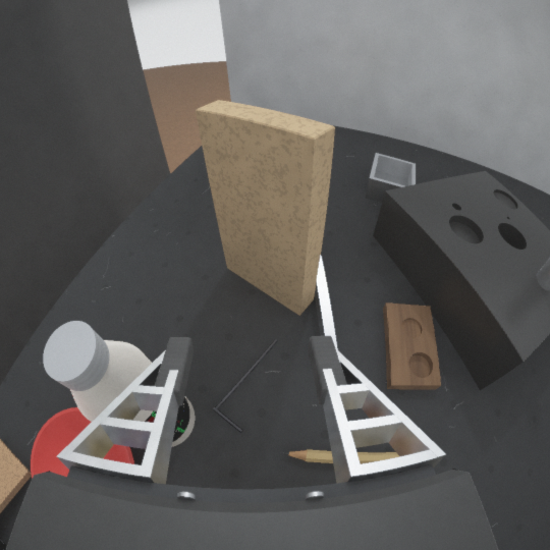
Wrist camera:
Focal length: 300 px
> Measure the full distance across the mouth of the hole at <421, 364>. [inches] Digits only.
0.9
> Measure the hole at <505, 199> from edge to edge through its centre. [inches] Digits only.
1.5
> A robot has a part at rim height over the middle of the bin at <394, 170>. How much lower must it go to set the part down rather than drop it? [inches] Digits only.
1.1
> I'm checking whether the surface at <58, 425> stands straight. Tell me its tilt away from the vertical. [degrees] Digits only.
29
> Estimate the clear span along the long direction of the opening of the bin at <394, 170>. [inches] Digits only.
2.7
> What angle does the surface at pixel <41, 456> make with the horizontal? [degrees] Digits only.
61
